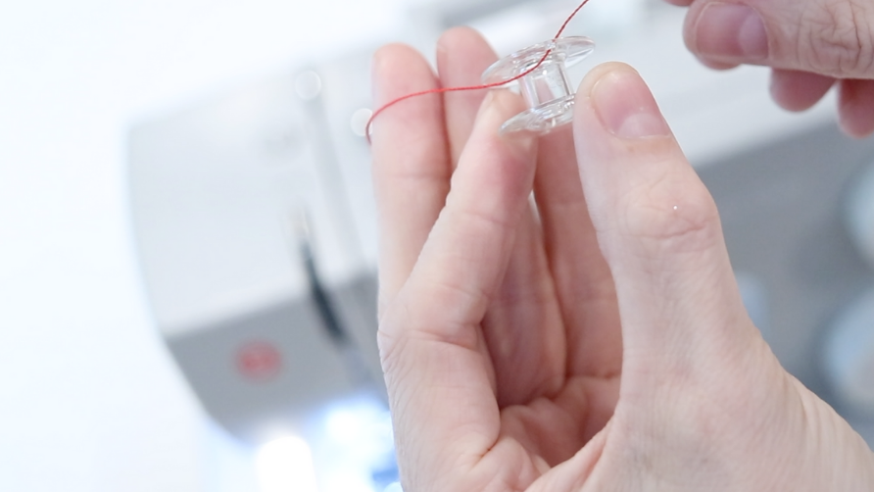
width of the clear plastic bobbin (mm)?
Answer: 19
